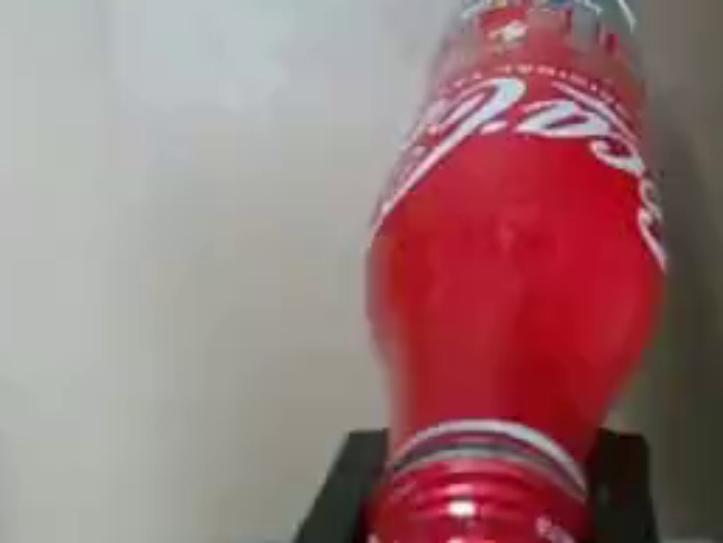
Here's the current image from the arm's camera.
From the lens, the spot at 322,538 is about 12.7 centimetres away.
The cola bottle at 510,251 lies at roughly 16.8 centimetres from the camera.
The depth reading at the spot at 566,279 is 16.7 centimetres.
